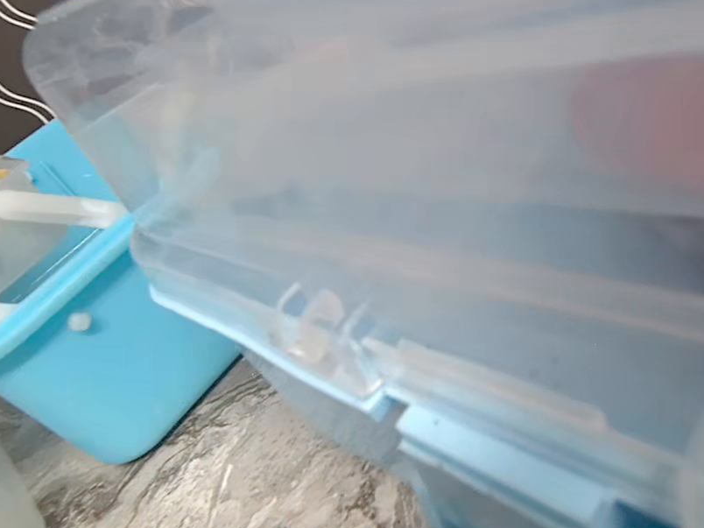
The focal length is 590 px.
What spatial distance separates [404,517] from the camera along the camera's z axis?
15.4 cm

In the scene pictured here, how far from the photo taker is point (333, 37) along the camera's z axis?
0.073 meters

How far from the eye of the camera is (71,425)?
0.222 meters

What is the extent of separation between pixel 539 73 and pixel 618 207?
0.014 meters

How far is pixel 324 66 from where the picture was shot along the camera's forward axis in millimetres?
76

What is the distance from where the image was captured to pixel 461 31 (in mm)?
59

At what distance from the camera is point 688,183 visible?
0.049 meters

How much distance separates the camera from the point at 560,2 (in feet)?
0.167

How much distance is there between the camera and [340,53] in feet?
0.239

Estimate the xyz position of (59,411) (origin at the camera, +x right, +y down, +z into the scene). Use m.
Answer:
(-0.097, 0.049, 0.218)

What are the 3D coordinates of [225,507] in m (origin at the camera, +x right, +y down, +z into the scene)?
(-0.039, 0.073, 0.192)

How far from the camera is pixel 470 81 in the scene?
2.40 inches

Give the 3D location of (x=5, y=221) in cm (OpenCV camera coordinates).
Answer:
(-10.8, -1.1, 21.1)
